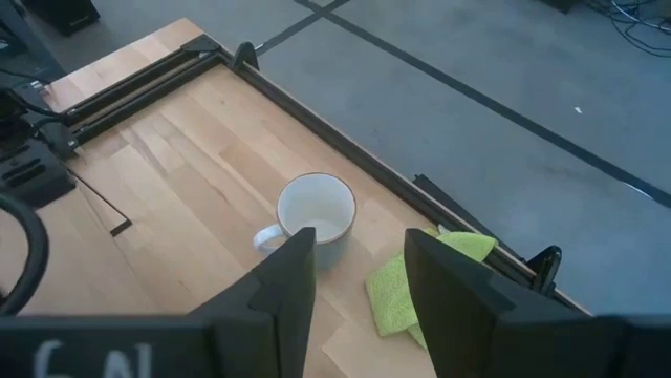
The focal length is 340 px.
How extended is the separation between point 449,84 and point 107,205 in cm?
181.8

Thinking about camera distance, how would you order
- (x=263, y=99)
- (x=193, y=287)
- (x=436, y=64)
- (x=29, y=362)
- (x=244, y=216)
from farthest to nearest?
(x=436, y=64) > (x=263, y=99) > (x=244, y=216) > (x=193, y=287) > (x=29, y=362)

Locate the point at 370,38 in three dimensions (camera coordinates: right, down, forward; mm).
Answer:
(220, -952, 2158)

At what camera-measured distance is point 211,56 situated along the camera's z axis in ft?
2.288

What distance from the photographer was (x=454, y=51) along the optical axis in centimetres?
208.2

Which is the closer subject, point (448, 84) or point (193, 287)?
point (193, 287)

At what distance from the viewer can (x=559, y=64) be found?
2.013 m

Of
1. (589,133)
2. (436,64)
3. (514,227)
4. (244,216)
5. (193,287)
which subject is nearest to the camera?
(193,287)

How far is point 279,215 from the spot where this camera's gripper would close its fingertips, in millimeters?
292

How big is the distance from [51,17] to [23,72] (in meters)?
0.642

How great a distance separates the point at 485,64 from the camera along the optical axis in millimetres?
2014

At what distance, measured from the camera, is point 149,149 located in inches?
23.17

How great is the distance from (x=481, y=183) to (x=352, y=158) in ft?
3.895

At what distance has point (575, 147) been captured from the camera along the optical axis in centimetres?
168.2

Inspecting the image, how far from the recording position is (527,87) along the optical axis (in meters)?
1.907

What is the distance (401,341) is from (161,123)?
54.2 centimetres

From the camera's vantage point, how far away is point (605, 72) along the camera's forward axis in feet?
6.461

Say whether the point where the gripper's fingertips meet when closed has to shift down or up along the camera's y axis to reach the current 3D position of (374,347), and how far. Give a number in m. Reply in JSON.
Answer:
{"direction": "down", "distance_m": 0.179}

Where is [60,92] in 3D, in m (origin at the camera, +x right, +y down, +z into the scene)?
(-0.540, -0.187, 0.661)

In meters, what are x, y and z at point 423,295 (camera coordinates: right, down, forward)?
(0.023, 0.028, 0.090)

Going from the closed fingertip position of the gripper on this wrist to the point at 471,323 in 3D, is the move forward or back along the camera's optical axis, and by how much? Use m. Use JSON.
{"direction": "back", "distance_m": 0.043}

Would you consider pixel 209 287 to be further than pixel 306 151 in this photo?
No

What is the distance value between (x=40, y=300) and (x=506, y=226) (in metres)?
1.520

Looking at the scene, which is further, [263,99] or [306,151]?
[263,99]

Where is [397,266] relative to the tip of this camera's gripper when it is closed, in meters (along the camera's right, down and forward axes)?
(0.068, 0.080, 0.326)

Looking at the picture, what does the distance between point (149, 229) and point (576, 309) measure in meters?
0.595

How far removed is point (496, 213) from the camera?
1485 mm
